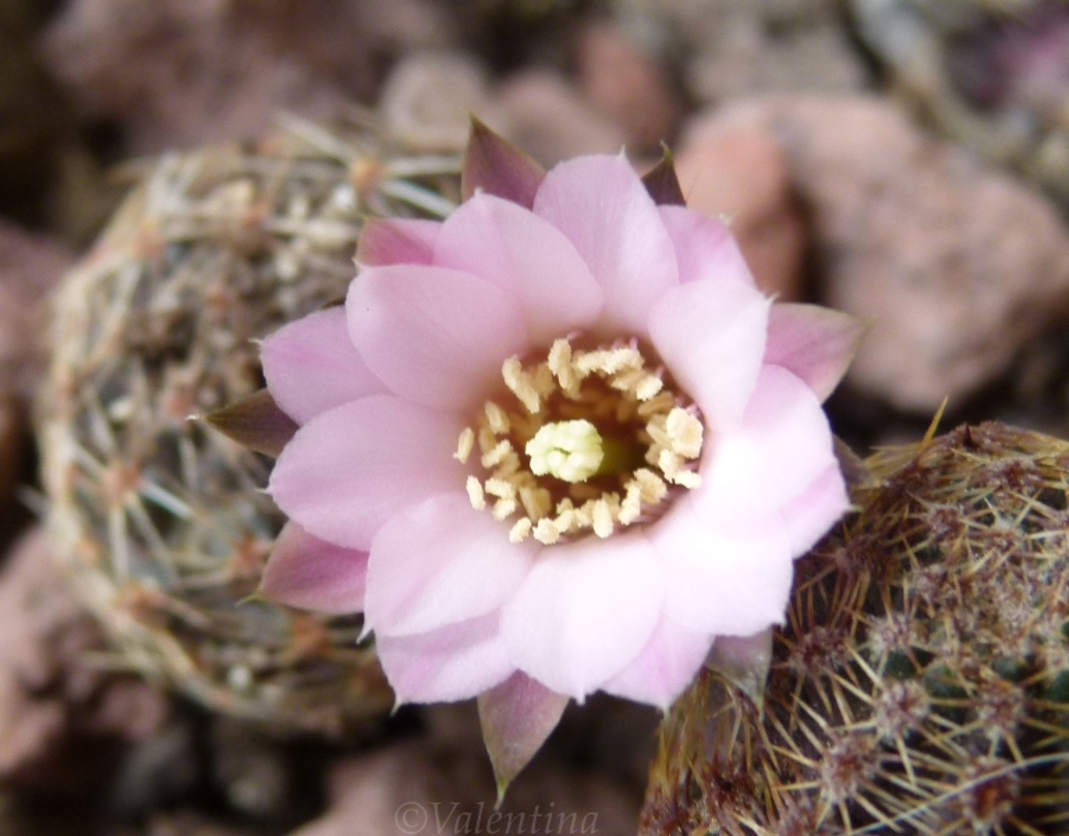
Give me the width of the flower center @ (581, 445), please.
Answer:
1.5 cm
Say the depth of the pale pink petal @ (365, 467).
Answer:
8.9 cm
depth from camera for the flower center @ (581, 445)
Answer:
9.6 cm
